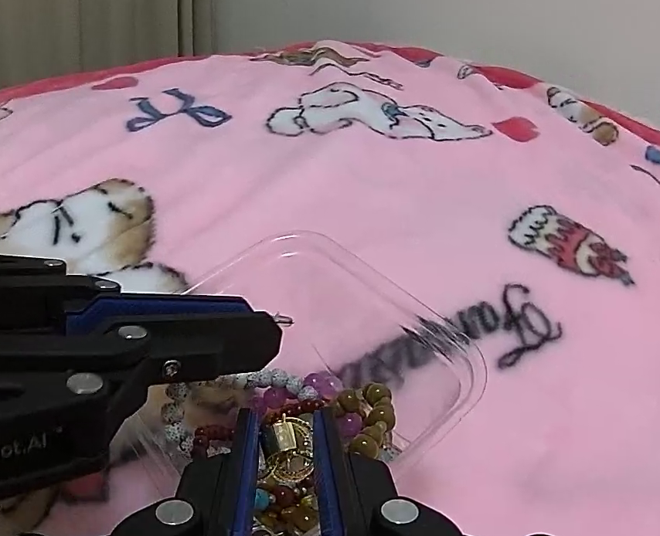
Input: Between the spot at (495, 502) and the spot at (59, 132), what's the distance (cm)?
Output: Around 52.4cm.
Input: Which is further off, the spot at (582, 215) or the spot at (250, 261)?
Output: The spot at (582, 215).
Input: Seen from the camera, which is farther off, the spot at (495, 502) or the spot at (59, 132)?
Output: The spot at (59, 132).
